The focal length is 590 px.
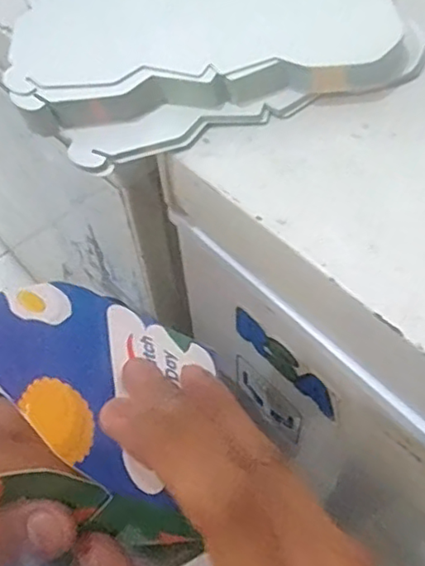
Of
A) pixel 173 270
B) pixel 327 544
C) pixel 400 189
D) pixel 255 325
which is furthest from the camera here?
pixel 173 270

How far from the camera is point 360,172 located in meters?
0.341

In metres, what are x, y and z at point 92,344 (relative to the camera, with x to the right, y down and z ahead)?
(-0.046, 0.023, 0.228)

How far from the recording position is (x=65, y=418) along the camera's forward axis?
0.189 metres

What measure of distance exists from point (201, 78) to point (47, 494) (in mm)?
254

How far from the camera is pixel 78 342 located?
0.223 metres

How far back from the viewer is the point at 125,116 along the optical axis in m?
0.360

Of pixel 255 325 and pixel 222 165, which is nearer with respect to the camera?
pixel 222 165

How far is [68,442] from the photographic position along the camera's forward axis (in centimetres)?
18.3

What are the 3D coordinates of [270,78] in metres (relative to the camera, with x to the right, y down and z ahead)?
(0.037, -0.130, 0.369)

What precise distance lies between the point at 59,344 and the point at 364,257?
169mm

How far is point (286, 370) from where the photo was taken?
0.431 m

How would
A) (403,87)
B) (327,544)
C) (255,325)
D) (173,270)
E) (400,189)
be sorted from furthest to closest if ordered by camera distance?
(173,270), (255,325), (403,87), (400,189), (327,544)

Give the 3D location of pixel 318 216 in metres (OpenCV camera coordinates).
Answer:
(0.059, -0.037, 0.326)

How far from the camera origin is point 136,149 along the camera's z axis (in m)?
0.351

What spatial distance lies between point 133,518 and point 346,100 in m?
0.283

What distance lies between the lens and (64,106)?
1.124 ft

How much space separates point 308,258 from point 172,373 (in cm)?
10.4

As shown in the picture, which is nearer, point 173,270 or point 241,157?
point 241,157

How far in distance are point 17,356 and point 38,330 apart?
1.9 cm

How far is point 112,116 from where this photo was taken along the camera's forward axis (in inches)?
14.10

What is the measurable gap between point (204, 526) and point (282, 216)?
0.197 metres

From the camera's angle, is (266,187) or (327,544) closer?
(327,544)
